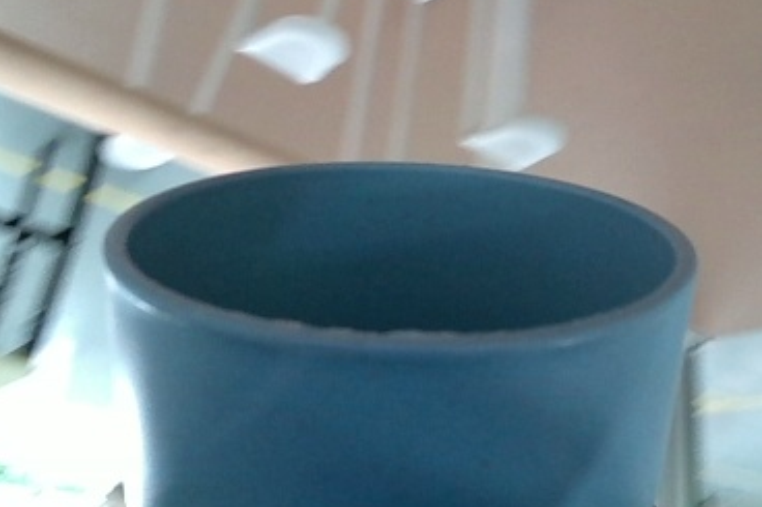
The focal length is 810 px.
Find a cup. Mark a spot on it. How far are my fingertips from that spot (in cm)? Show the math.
Where the fingertips would meet: at (411, 483), depth ≈ 16.4 cm
Cup: at (400, 412), depth ≈ 7.4 cm
Ahead = object depth - fingertip depth = 7.4 - 16.4 = -9.0 cm
Right of the fingertips ≈ 0.5 cm
Down from the fingertips ≈ -4.1 cm
Total distance = √(ahead² + right² + down²) = √((-9.0)² + 0.5² + (-4.1)²) = 9.9 cm
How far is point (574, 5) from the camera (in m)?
0.41
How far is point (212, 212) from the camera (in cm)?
12.1
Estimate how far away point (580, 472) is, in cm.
8.4
